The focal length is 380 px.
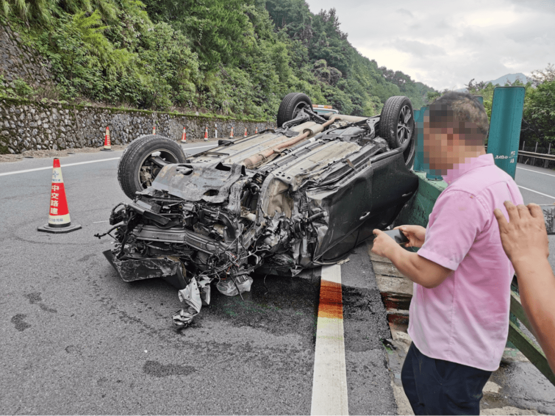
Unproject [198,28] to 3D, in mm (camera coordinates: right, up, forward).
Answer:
(-5291, 12065, 25422)

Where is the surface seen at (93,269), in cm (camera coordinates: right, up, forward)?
(-187, -63, 387)

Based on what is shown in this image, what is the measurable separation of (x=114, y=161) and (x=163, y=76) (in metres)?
10.6

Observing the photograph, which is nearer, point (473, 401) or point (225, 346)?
point (473, 401)

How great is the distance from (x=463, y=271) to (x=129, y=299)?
9.36 feet

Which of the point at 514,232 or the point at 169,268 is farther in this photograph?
the point at 169,268

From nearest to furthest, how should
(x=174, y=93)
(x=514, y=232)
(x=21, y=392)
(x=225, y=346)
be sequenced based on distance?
1. (x=514, y=232)
2. (x=21, y=392)
3. (x=225, y=346)
4. (x=174, y=93)

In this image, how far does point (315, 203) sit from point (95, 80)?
13965 millimetres

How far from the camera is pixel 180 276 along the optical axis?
3.29 m

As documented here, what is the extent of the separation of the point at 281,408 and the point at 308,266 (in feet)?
6.00

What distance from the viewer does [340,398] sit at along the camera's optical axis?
7.36 feet

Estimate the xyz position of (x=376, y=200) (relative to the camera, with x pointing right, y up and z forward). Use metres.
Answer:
(1.18, 0.09, 4.51)

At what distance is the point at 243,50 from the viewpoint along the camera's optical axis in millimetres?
30984

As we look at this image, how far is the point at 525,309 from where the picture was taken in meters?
1.09

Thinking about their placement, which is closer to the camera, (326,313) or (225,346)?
(225,346)

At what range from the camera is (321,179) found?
12.8ft

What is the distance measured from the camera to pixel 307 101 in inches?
260

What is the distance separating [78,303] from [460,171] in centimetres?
310

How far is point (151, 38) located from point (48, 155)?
11375 millimetres

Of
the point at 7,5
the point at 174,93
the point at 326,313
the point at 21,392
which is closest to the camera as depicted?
the point at 21,392

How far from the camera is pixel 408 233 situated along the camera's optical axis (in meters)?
1.88

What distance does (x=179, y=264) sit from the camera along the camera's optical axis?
3.27 meters

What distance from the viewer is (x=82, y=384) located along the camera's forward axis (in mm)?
2262
